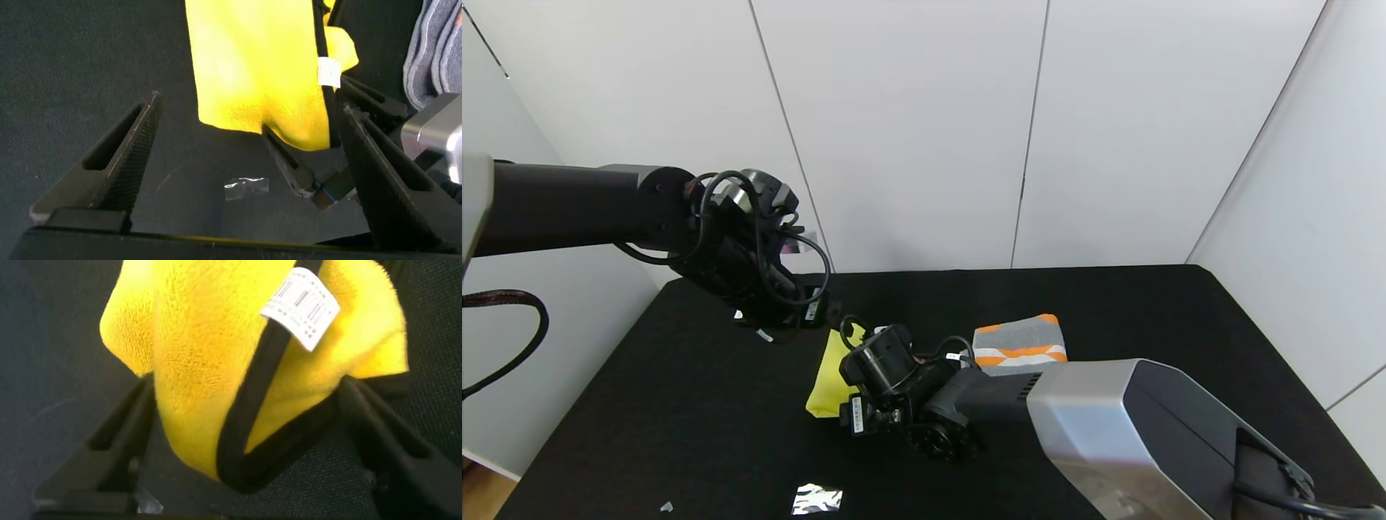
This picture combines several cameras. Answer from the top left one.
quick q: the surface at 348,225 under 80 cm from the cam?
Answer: yes
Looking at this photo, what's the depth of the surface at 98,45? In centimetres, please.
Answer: Looks like 22.0 cm.
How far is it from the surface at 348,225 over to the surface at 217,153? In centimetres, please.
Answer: 24.7 cm or so.
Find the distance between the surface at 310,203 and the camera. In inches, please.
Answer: Roughly 13.1 in.
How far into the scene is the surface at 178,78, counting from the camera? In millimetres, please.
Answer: Somewhere near 240 mm.
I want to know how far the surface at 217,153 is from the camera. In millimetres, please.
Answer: About 284 mm.
